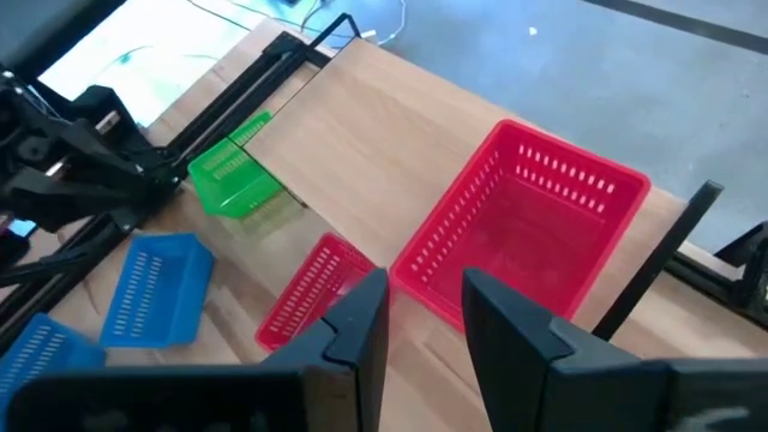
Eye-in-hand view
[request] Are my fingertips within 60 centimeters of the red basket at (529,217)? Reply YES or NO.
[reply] YES
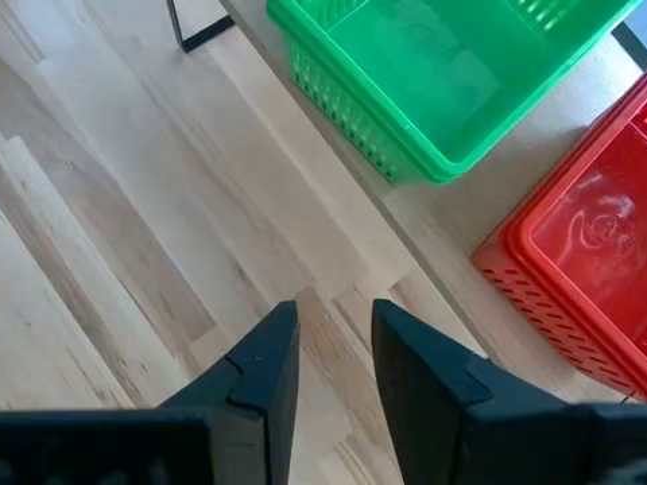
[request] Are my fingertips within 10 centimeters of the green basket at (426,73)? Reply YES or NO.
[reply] NO
